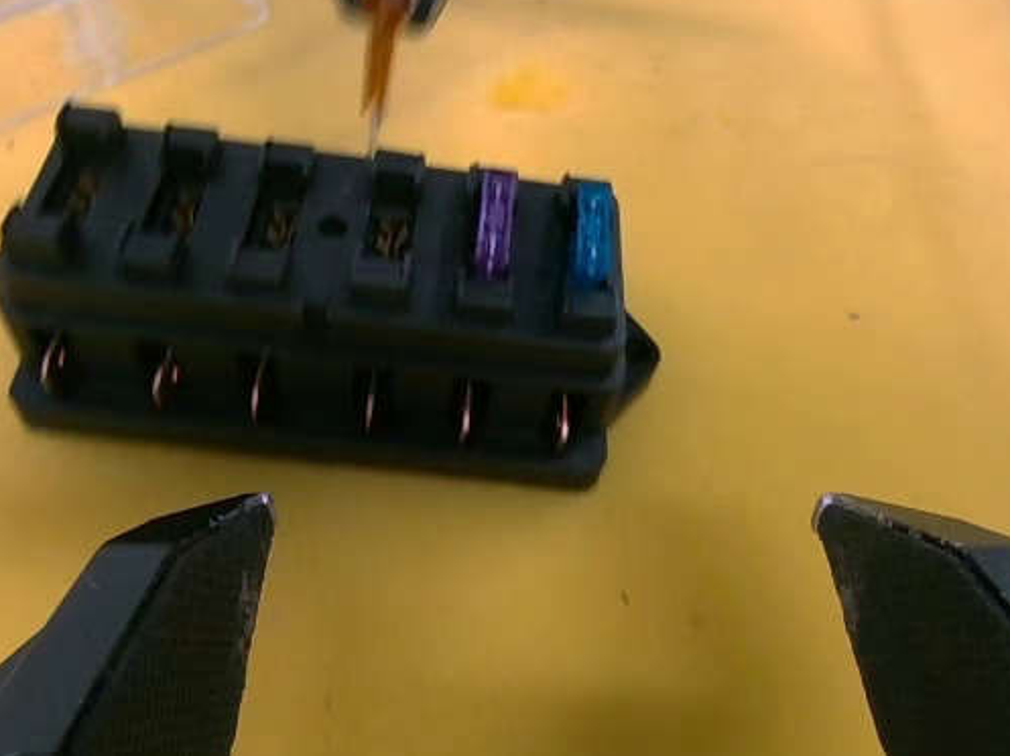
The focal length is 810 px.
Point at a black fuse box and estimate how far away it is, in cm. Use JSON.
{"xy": [330, 307], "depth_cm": 12.0}
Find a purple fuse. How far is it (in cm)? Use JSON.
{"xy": [494, 220], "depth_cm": 12.6}
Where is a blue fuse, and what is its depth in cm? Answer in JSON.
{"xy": [590, 224], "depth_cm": 12.9}
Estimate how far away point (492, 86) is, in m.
0.195
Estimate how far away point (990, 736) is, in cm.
6.8
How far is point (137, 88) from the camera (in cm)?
17.8
